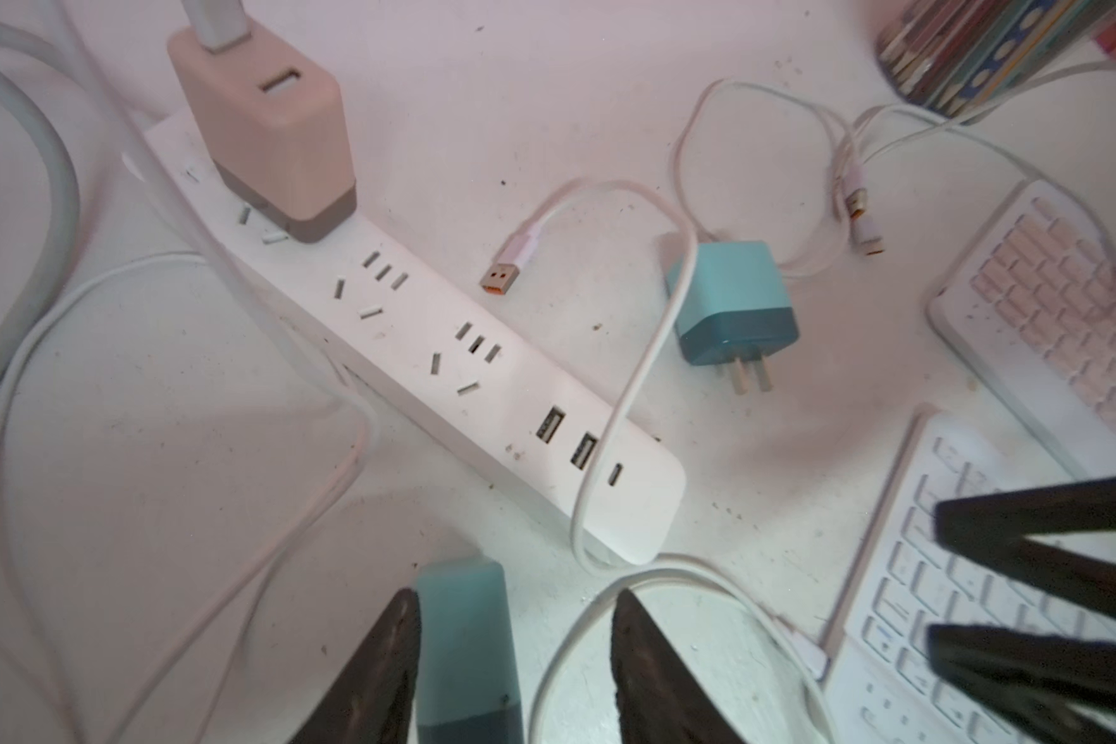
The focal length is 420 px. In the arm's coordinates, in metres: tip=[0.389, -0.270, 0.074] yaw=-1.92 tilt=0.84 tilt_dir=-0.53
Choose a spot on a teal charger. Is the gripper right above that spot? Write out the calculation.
Teal charger: pixel (466, 645)
Where the gripper would land: (497, 600)
Offset right in the picture ≈ -0.007 m
Offset up in the picture ≈ -0.009 m
Picture right, in the arm's axes = (cos(yaw), sin(yaw)) = (cos(-1.92), sin(-1.92)) = (-0.342, -0.940)
Picture up, in the arm's axes = (-sin(yaw), cos(yaw)) = (0.940, -0.342)
Move = offset right · picture right + offset up · picture up = -0.007 · (-0.342, -0.940) + (-0.009) · (0.940, -0.342) = (-0.006, 0.010) m
Target = tip + move = (0.389, -0.270) + (-0.006, 0.010) = (0.383, -0.260) m
Length of the move = √((-0.006)² + 0.010²) = 0.012 m
Lined up (within 0.02 m)? 0.012 < 0.02, so yes
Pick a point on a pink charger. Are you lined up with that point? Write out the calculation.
Pink charger: pixel (263, 126)
Where the gripper would land: (497, 600)
Offset right in the picture ≈ -0.068 m
Offset up in the picture ≈ 0.110 m
Picture right, in the arm's axes = (cos(yaw), sin(yaw)) = (cos(-1.92), sin(-1.92)) = (-0.342, -0.940)
Picture up, in the arm's axes = (-sin(yaw), cos(yaw)) = (0.940, -0.342)
Move = offset right · picture right + offset up · picture up = -0.068 · (-0.342, -0.940) + 0.110 · (0.940, -0.342) = (0.127, 0.026) m
Target = tip + move = (0.389, -0.270) + (0.127, 0.026) = (0.516, -0.244) m
Length of the move = √(0.127² + 0.026²) = 0.130 m
Lined up (within 0.02 m)? 0.130 ≥ 0.02, so no
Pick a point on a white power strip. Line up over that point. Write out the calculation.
White power strip: pixel (427, 341)
Where the gripper would land: (497, 600)
Offset right in the picture ≈ -0.023 m
Offset up in the picture ≈ 0.075 m
Picture right, in the arm's axes = (cos(yaw), sin(yaw)) = (cos(-1.92), sin(-1.92)) = (-0.342, -0.940)
Picture up, in the arm's axes = (-sin(yaw), cos(yaw)) = (0.940, -0.342)
Move = offset right · picture right + offset up · picture up = -0.023 · (-0.342, -0.940) + 0.075 · (0.940, -0.342) = (0.078, -0.004) m
Target = tip + move = (0.389, -0.270) + (0.078, -0.004) = (0.467, -0.274) m
Length of the move = √(0.078² + (-0.004)²) = 0.078 m
Lined up to begin with (within 0.02 m)? 0.078 ≥ 0.02, so no
